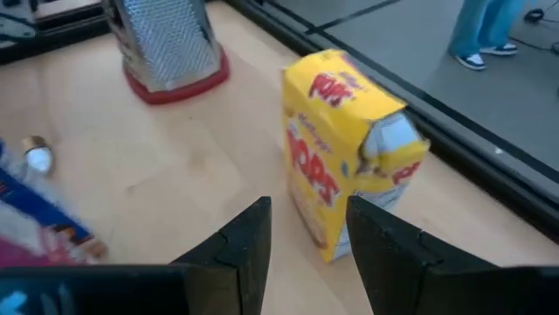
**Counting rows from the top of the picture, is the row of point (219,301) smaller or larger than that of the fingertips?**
Larger

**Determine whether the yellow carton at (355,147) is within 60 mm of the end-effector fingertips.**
Yep

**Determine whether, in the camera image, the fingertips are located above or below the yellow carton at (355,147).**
Below

